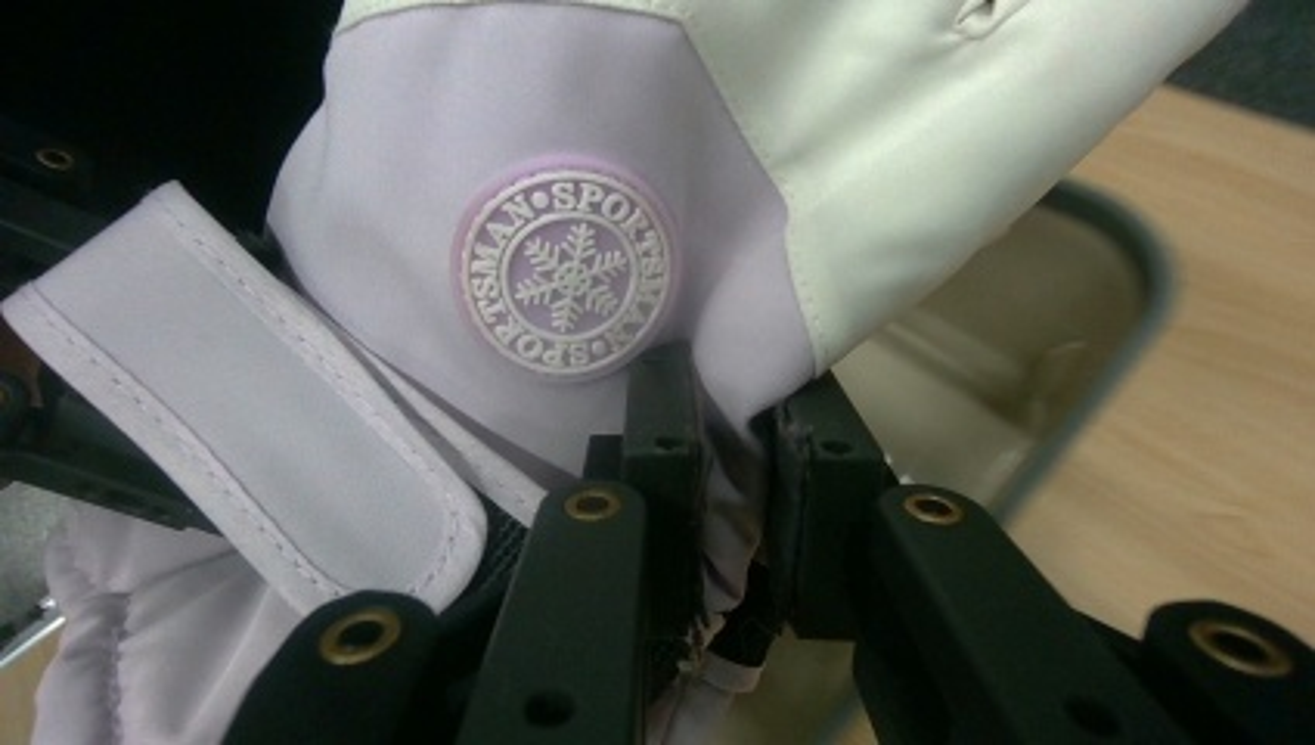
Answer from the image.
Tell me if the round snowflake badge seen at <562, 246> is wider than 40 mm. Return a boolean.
False
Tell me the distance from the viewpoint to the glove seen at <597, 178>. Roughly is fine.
8 cm, roughly.
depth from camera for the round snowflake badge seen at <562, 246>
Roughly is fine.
I'd say 9 cm.
